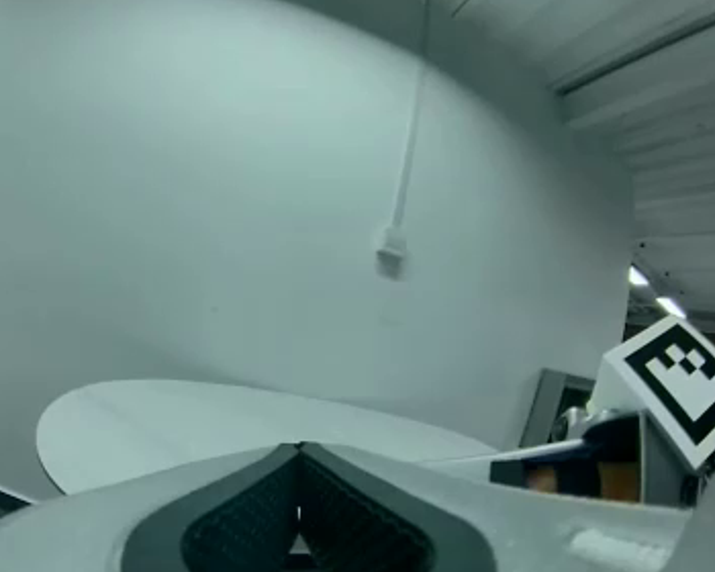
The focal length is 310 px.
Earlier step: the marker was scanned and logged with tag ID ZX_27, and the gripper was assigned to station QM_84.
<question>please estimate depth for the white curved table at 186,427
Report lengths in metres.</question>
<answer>about 0.552 m</answer>
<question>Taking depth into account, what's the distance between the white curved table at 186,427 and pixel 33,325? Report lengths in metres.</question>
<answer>about 0.680 m</answer>
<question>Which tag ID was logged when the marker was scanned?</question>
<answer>The logged tag ID was ZX_27.</answer>
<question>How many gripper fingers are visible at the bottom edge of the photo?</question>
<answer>There are two gripper fingers visible.</answer>
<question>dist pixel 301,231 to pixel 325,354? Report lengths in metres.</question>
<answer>about 0.427 m</answer>
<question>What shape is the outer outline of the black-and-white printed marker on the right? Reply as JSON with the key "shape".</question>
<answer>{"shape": "square"}</answer>
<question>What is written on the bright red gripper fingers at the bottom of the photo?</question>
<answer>The fingers are dark, not red, and no writing is visible.</answer>
